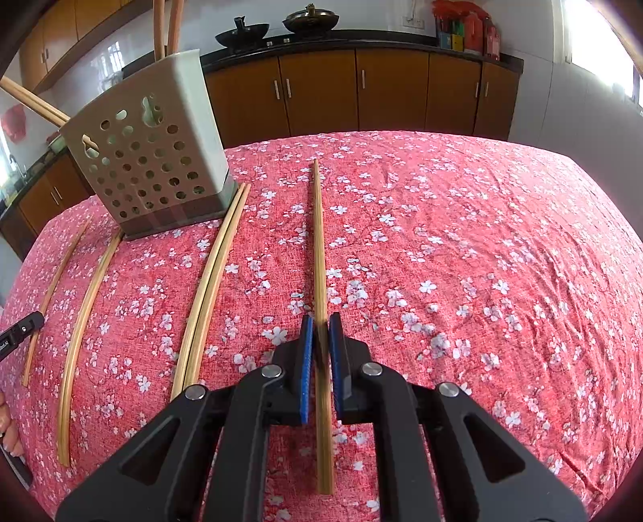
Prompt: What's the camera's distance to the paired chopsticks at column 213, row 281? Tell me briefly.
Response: Approximately 15.3 centimeters.

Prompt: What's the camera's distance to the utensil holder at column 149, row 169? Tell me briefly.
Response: Approximately 15.5 centimeters.

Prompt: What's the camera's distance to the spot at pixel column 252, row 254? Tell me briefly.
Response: Approximately 17.3 centimeters.

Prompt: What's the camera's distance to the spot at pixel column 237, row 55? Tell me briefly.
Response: Approximately 89.8 centimeters.

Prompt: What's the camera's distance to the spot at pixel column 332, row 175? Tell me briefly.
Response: Approximately 23.3 centimeters.

